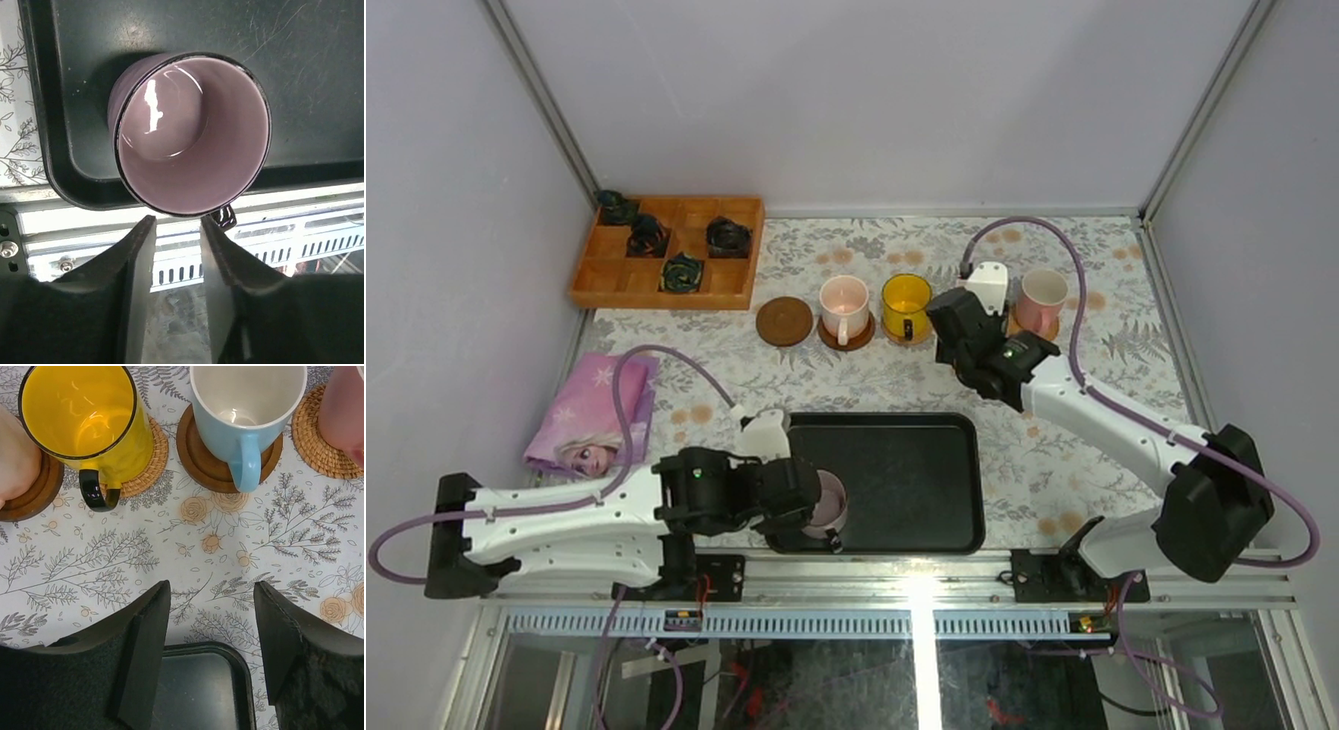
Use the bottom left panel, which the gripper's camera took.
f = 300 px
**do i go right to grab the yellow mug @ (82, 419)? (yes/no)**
No.

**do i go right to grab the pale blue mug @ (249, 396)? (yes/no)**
Yes.

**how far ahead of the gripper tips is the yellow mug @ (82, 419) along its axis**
20.2 cm forward.

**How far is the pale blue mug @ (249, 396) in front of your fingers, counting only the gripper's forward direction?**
20.6 cm or so.

